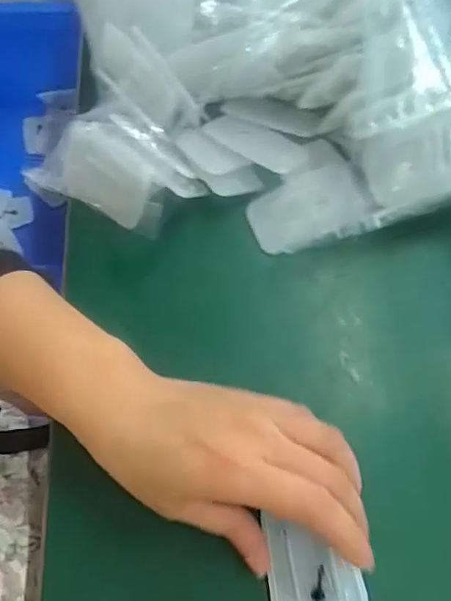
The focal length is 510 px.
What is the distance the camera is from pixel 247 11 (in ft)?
1.024

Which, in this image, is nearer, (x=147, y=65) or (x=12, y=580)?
(x=12, y=580)

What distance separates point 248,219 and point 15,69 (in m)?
0.491

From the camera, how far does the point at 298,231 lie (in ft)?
1.089

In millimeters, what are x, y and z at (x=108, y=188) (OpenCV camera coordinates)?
(-76, -71, 329)

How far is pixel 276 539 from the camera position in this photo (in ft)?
0.839

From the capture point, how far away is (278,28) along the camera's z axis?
0.984 feet

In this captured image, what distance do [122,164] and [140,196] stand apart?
0.022m

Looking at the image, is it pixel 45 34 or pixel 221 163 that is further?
pixel 45 34

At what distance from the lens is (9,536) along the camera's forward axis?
303 mm

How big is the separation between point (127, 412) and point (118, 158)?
167mm

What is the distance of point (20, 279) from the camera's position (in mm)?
271

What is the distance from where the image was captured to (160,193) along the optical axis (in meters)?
0.333

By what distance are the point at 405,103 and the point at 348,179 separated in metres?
0.051

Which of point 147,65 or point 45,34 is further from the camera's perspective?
point 45,34

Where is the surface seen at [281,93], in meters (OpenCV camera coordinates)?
(0.035, -0.133, 0.340)

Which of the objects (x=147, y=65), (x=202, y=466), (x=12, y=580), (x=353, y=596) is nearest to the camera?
(x=202, y=466)

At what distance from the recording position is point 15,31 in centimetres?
61.7

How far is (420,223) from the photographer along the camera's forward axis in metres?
0.321

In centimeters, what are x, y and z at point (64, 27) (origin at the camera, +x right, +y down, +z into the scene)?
(-19.5, -32.7, 61.7)

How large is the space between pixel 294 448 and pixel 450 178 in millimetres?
191

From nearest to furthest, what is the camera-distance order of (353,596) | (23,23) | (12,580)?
1. (353,596)
2. (12,580)
3. (23,23)

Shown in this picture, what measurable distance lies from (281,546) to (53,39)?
62.6cm
